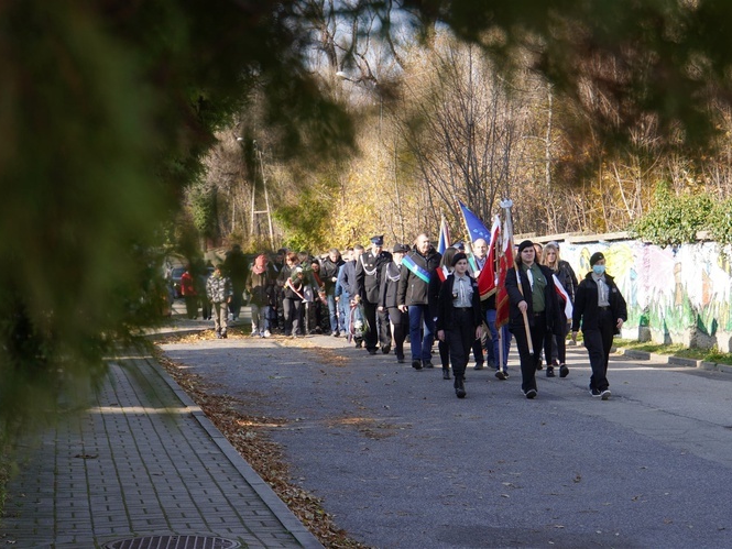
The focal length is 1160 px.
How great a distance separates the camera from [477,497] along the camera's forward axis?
27.7 feet

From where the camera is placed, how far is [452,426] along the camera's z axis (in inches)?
478

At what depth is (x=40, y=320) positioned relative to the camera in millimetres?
2005

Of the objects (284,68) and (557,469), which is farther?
(557,469)

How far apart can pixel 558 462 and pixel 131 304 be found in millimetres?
8201

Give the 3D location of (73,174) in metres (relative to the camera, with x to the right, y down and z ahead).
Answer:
(-0.45, -0.15, 1.76)

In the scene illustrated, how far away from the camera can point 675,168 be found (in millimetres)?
2898

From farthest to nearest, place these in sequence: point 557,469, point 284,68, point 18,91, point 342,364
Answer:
point 342,364, point 557,469, point 284,68, point 18,91

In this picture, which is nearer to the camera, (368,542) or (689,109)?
(689,109)

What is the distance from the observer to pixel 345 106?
3094 millimetres

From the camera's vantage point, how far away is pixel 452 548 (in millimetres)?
6915

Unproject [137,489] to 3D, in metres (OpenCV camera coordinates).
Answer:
(-1.66, 1.56, 8.42)

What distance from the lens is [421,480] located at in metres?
9.13

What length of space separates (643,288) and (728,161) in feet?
75.7

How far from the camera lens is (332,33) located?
294 cm

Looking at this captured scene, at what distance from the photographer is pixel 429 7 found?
2726mm

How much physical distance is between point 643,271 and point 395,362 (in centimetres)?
804

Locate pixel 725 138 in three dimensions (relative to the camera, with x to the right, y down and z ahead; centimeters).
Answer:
(87, -33, 280)

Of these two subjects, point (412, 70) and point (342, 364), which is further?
point (342, 364)

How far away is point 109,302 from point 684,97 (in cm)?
148

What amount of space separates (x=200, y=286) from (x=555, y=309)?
13.0m

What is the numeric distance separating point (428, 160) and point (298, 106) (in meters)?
0.42

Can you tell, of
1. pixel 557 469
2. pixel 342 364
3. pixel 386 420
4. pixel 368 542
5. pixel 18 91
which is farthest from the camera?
pixel 342 364
